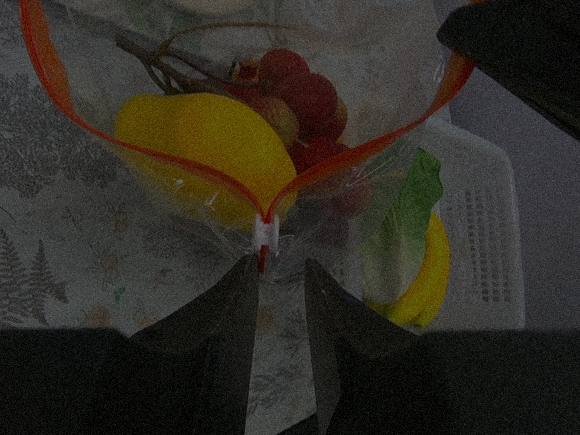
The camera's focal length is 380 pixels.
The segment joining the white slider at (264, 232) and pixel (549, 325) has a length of 66.7 cm.
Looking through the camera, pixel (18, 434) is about 2.7 cm away.
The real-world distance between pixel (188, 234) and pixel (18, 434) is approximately 32.1 cm.
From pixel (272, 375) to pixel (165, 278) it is 15.0 cm.
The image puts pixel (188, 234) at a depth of 34.0 cm.
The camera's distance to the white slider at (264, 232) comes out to 15.1 cm.
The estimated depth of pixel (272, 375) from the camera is 38.1 cm.
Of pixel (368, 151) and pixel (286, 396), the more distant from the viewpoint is pixel (286, 396).
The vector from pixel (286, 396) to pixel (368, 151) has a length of 31.4 cm.
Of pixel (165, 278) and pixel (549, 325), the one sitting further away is pixel (549, 325).
